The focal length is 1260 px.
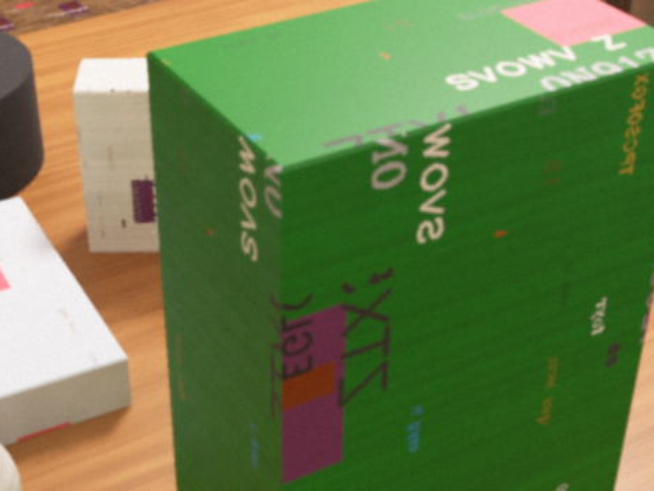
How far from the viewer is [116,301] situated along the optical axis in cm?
48.9

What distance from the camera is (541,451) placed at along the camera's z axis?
311 mm

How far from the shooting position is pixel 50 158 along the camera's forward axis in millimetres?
584

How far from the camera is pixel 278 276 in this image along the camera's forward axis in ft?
0.782

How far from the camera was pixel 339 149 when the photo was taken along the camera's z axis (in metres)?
0.231

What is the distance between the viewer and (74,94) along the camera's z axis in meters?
0.477

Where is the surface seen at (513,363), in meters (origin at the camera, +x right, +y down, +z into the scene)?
(0.042, 0.027, 0.288)

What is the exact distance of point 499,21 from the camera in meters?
0.281

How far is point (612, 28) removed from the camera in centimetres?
27.8

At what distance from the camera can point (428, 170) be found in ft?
0.800

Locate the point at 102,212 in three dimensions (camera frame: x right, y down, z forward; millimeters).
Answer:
(-91, -13, 507)
